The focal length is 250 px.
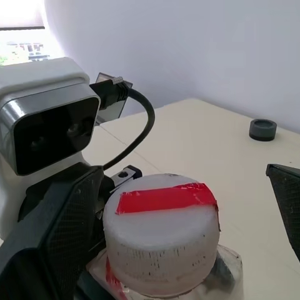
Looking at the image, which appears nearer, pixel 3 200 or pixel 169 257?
pixel 169 257

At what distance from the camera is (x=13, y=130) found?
0.309ft

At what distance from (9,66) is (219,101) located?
757 millimetres

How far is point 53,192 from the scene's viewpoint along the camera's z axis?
0.245 feet

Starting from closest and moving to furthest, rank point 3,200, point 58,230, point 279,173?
1. point 58,230
2. point 279,173
3. point 3,200

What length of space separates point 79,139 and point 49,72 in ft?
0.110

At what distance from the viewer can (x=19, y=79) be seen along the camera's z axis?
10.1cm

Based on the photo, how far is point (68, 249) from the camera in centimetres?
7.0

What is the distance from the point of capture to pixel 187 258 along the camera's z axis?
0.259ft

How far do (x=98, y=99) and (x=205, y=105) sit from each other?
0.720 metres

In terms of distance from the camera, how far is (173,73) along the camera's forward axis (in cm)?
87.4

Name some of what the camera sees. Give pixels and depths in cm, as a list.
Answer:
- white cap (160,233): 8.1 cm

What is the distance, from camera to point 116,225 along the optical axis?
88 mm

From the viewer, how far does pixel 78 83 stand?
0.376 feet

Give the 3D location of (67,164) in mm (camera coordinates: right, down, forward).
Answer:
(-49, 9, 148)

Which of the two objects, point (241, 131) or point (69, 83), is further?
point (241, 131)

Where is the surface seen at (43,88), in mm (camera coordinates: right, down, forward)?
(-45, -26, 104)

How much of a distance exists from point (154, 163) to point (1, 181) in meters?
0.398
